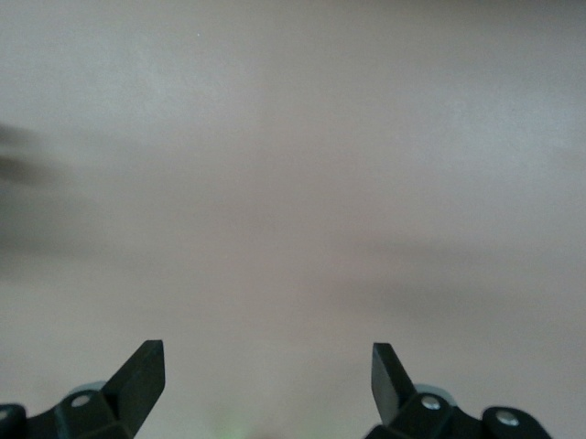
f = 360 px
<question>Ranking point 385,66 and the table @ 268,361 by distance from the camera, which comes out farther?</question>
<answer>the table @ 268,361</answer>
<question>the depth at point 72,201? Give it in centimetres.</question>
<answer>57.1 centimetres</answer>
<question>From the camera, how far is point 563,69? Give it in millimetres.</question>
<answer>534 millimetres</answer>
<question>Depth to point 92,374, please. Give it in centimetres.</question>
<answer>64.1 centimetres</answer>
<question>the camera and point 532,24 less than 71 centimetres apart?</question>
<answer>yes</answer>
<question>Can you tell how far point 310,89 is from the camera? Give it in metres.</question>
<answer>0.538 metres</answer>
